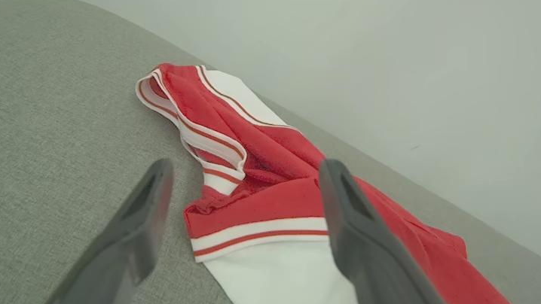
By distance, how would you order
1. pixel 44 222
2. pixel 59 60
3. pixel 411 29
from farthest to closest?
pixel 411 29 → pixel 59 60 → pixel 44 222

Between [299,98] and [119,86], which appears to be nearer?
[119,86]

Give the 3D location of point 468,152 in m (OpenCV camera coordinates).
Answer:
(0.356, 0.000, 0.692)

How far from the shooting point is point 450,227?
46.9 cm

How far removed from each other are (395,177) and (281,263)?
0.303 m

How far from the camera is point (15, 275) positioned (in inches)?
7.11

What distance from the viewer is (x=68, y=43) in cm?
34.4

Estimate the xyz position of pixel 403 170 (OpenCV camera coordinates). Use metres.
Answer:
(0.250, 0.034, 0.722)

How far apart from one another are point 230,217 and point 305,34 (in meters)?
0.438

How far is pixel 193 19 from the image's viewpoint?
0.599 meters

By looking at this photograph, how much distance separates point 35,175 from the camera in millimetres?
220

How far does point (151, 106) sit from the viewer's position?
30.5 centimetres

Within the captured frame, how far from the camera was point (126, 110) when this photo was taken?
0.998 ft

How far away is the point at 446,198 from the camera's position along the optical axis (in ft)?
2.449

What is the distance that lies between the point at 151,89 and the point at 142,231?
0.247m

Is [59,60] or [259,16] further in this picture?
[259,16]

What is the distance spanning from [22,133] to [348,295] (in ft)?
0.827

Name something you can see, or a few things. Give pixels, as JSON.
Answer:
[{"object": "garment", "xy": [273, 187]}]
